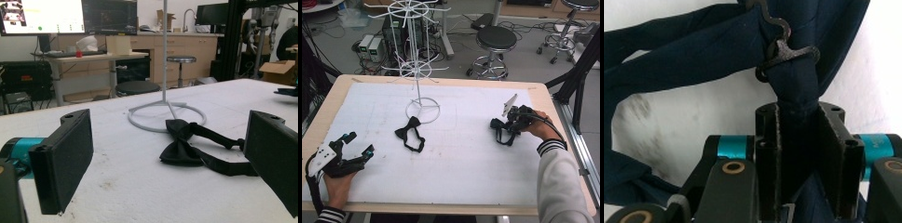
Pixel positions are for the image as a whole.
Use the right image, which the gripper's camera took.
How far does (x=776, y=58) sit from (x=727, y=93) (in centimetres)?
4.1

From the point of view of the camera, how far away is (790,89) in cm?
8.7

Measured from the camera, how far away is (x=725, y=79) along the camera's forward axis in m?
0.120

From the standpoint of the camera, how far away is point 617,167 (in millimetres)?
85

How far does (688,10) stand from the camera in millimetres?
117

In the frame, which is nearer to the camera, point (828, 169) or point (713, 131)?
point (828, 169)

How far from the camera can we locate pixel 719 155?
0.084 metres

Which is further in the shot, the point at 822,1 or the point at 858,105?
the point at 858,105

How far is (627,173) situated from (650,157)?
0.034 meters

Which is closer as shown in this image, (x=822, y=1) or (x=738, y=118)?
(x=822, y=1)

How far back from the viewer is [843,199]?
76 millimetres

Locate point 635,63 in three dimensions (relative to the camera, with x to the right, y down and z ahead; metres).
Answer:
(-0.036, -0.015, 0.085)

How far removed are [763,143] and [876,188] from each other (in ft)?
0.108

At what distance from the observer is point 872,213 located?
69 millimetres

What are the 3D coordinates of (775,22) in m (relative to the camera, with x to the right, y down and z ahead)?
(0.007, -0.028, 0.084)

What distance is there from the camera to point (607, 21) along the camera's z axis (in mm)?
114

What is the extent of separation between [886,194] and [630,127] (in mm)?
102
